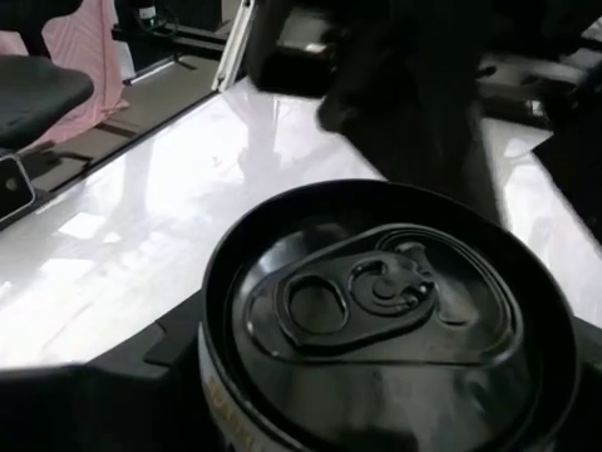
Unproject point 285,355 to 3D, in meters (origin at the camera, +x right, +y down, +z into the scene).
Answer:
(-0.002, 0.020, 0.063)

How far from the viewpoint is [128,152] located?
1.423 ft

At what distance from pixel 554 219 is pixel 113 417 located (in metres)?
0.434

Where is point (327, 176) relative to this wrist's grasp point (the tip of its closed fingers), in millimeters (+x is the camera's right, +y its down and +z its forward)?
(15, -70, 313)

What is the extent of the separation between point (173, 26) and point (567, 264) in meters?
0.692

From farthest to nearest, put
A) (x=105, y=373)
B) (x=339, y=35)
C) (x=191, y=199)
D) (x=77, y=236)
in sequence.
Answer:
(x=191, y=199) > (x=77, y=236) > (x=339, y=35) > (x=105, y=373)

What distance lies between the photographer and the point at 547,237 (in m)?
0.361

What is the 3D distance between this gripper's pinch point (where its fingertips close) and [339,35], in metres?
0.079

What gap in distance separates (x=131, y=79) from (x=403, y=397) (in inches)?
122.53

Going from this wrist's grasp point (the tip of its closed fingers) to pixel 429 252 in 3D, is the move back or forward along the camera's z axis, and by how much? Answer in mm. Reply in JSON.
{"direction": "back", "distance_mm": 33}

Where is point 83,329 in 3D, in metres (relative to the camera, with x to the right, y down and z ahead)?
(-0.138, 0.066, 0.259)

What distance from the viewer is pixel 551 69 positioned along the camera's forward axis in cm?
14.7

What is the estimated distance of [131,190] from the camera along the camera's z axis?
38.1cm

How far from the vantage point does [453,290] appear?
7.0 cm

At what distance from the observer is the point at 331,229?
8.2 centimetres

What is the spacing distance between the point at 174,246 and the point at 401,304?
282mm

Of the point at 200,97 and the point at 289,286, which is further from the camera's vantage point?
the point at 200,97

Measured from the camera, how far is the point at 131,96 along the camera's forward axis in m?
2.582

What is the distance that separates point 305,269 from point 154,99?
2.764 m

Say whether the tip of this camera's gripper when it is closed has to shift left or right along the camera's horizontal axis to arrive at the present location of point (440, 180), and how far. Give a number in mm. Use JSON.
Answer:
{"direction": "right", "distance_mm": 28}

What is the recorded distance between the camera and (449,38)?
0.348 feet

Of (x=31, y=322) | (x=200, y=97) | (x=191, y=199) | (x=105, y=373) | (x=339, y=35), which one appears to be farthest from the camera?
(x=200, y=97)

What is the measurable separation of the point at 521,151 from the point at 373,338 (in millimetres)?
516

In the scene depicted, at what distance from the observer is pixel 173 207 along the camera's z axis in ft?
1.191

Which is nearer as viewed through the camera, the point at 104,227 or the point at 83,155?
the point at 104,227

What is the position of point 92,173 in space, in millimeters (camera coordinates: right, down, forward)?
(-202, -50, 397)

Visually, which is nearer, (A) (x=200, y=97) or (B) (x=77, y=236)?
(B) (x=77, y=236)
